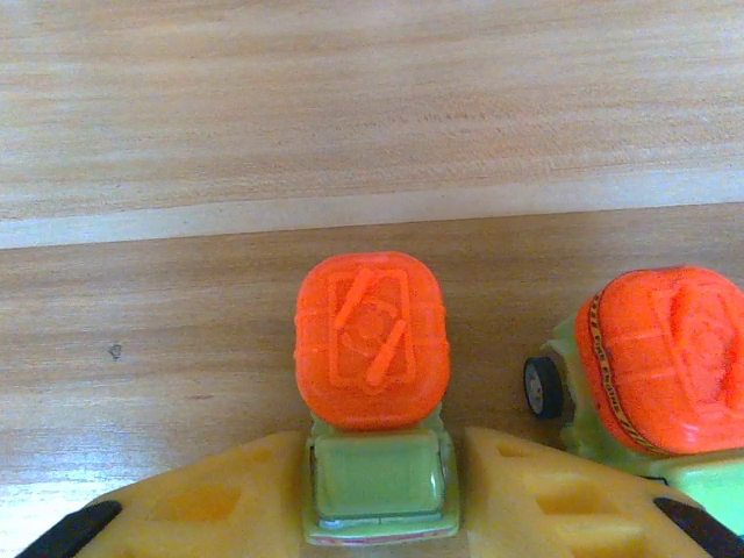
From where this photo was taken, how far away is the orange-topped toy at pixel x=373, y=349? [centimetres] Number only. 7.2
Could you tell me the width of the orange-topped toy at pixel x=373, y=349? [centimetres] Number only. 2.4
